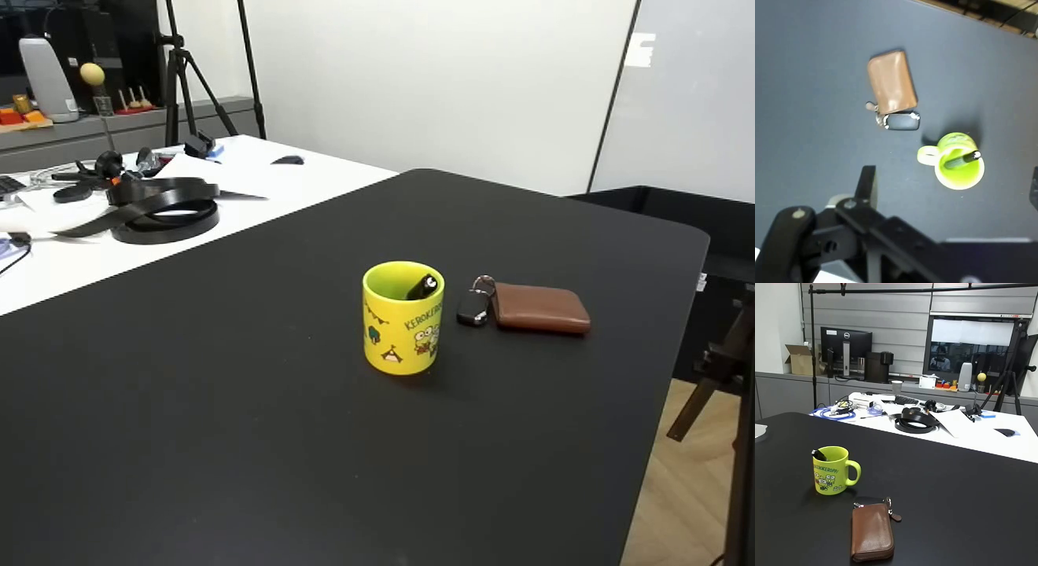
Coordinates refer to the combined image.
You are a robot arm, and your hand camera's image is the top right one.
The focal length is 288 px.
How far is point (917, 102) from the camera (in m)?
0.593
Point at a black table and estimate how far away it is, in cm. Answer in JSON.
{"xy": [767, 118], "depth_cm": 64.3}
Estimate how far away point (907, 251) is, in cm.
8.2
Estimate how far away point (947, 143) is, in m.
0.550
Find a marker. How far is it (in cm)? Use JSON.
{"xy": [963, 159], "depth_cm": 52.5}
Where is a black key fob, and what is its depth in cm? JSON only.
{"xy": [902, 121], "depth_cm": 60.0}
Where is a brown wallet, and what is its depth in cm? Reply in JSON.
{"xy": [892, 80], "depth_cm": 56.2}
